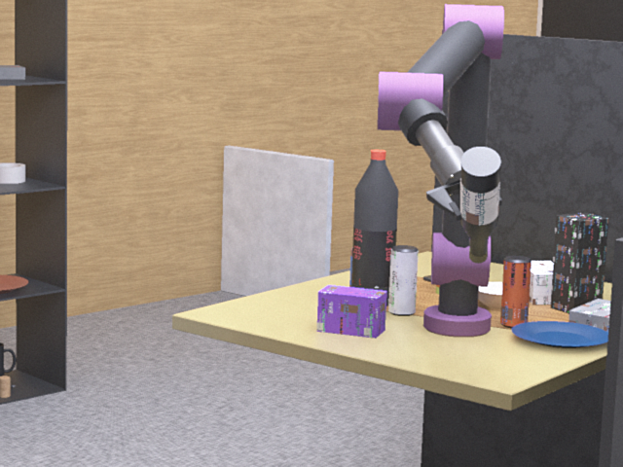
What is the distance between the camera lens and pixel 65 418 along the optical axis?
4248mm

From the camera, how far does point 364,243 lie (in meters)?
2.957

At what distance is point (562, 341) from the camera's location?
8.999 ft

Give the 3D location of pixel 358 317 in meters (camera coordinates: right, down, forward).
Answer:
(0.087, 0.156, 2.738)

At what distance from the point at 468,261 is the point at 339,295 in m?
0.249

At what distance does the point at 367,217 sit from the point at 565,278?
418mm

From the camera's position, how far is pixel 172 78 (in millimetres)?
5581

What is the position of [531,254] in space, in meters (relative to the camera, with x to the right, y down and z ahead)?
(0.509, 0.049, 3.430)

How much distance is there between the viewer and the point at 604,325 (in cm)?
281.6

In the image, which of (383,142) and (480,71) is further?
(383,142)

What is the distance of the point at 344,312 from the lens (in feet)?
9.008

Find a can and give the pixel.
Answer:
(403, 280)

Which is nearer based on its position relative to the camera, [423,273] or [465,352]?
[465,352]

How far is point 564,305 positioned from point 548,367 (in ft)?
1.382

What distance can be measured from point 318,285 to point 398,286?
0.305 metres

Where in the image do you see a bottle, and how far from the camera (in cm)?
(479, 198), 225.9 cm

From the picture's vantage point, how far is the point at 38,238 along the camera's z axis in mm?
4529

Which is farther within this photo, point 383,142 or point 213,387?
point 383,142

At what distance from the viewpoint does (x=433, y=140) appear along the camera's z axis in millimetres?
2401
